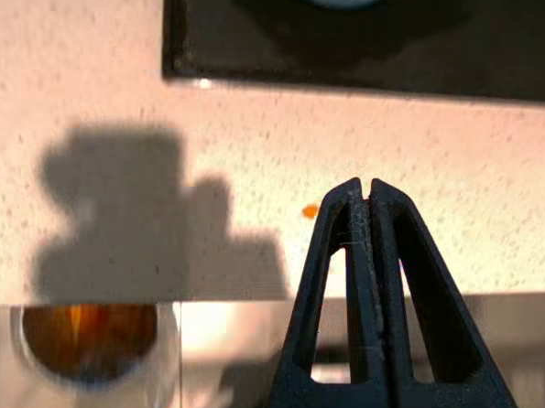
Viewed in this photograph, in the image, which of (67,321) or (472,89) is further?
(67,321)

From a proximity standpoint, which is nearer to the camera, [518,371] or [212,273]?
[212,273]

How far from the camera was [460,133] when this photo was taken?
0.407 metres

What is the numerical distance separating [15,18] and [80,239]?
133 mm

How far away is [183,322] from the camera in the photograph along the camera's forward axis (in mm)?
1160

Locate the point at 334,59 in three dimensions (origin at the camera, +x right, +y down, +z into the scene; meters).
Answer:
(0.041, -0.093, 0.389)

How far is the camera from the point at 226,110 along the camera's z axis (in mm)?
377

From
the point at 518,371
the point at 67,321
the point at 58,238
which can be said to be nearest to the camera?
the point at 58,238

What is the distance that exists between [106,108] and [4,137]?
59 mm

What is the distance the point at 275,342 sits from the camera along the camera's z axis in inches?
46.63

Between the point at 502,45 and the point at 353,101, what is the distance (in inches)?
4.66

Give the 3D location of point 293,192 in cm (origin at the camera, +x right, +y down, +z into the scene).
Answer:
(1.4, -0.7, 38.1)

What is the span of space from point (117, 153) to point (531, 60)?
0.951ft

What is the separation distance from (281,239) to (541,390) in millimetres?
1141

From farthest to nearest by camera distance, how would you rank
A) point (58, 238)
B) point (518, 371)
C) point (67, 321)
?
1. point (518, 371)
2. point (67, 321)
3. point (58, 238)

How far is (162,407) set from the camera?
1.138 metres

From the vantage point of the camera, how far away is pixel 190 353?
1.161 meters

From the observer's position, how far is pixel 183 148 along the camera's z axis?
0.370 meters

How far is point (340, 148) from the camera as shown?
0.389m

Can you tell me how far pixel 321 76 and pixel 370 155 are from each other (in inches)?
2.39

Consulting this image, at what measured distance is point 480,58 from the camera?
40.9 cm

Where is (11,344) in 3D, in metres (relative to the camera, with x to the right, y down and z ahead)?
(-0.472, 0.256, 1.104)
